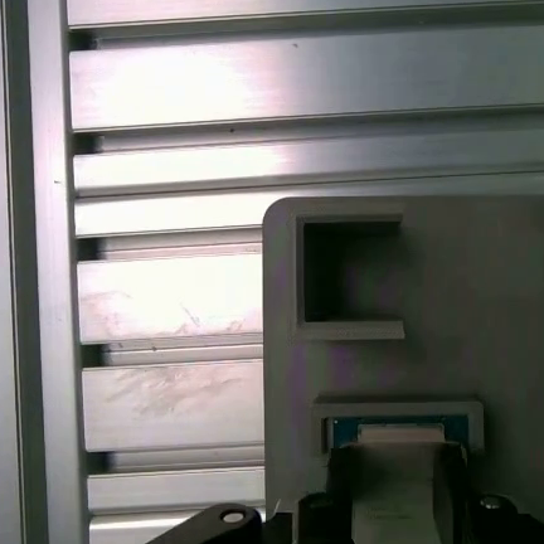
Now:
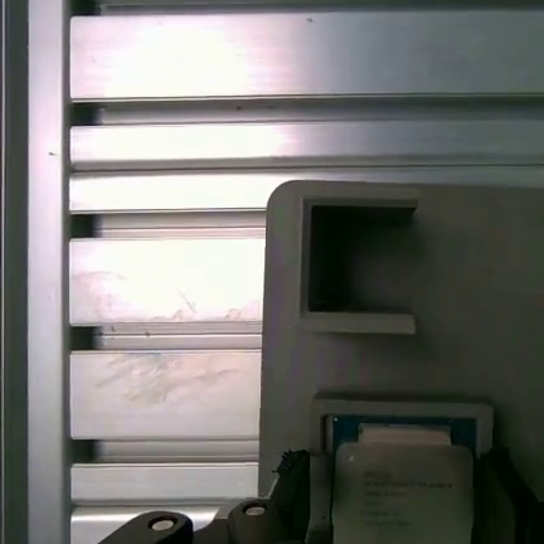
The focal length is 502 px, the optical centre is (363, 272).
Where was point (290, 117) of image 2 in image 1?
[282, 137]
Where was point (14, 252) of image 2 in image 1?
[25, 277]
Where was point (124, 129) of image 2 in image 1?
[123, 155]
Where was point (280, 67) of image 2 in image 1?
[270, 90]
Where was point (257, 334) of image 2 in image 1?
[258, 344]
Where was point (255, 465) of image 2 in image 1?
[261, 469]
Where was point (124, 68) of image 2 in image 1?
[121, 98]
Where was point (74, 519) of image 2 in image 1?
[93, 528]
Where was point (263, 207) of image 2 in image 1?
[259, 223]
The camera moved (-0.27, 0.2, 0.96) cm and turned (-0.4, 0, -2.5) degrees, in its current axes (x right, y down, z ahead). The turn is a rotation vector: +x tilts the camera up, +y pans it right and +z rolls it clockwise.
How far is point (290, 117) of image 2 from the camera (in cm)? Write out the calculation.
Match in image 1: (282, 137)
Lens distortion: small
Without the rotation = (282, 137) rotated by (0.4, 0, 2.5) degrees = (288, 130)
Shift in y = 130 − 117 = 13 px
Pixels from centre = 130 − 272 = -142 px
Depth = (focal length × move down − pixels from centre × move ahead) ÷ shift = (502 × 0.2 − (-142) × 0.96) ÷ 13 = (100.4 − (-136.32)) ÷ 13 = 236.72 ÷ 13 = 18.2 cm
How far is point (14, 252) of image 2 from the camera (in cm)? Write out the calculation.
Match in image 1: (25, 277)
Lens distortion: too large to triangulate
Depth by eye ≈ 17.4 cm
